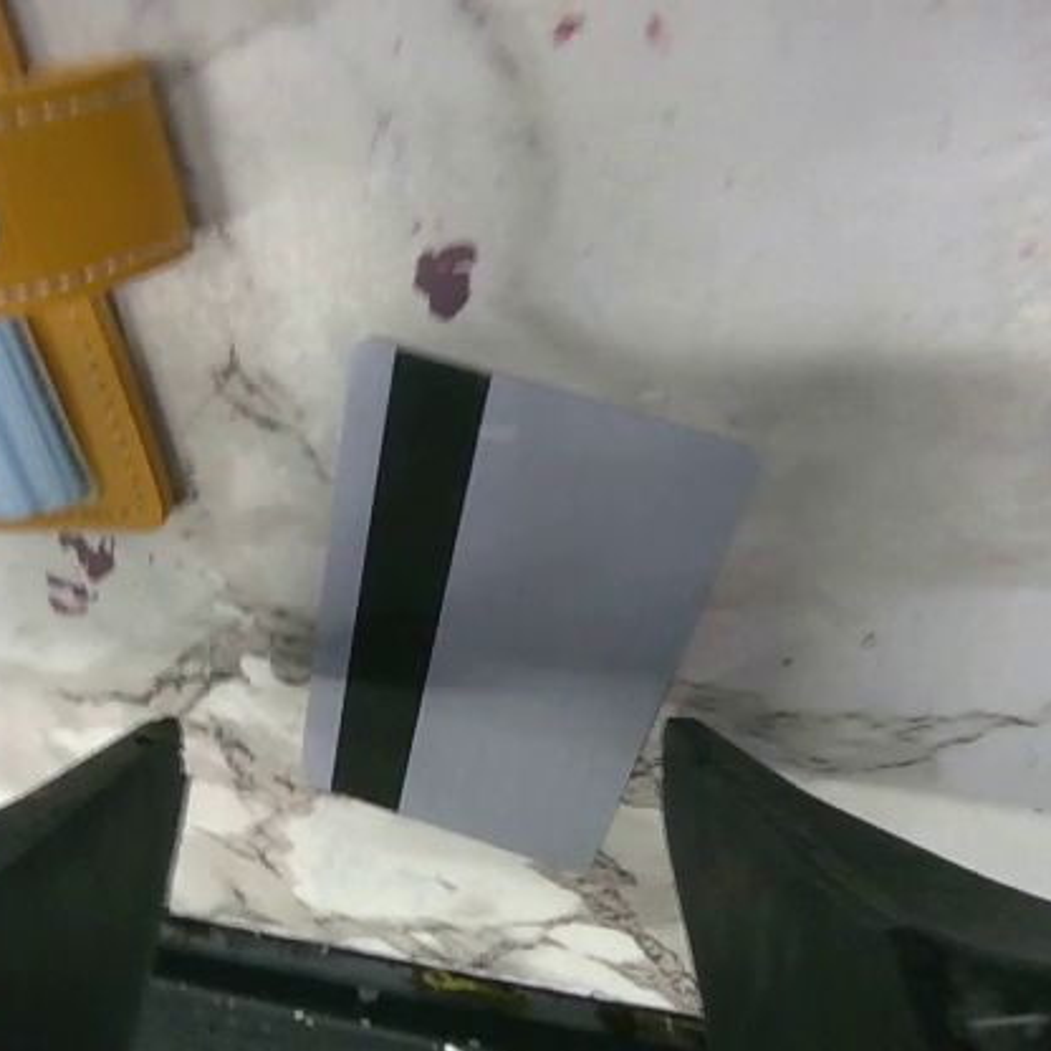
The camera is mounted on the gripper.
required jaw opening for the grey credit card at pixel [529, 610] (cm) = 5.5
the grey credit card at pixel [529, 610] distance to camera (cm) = 14.6
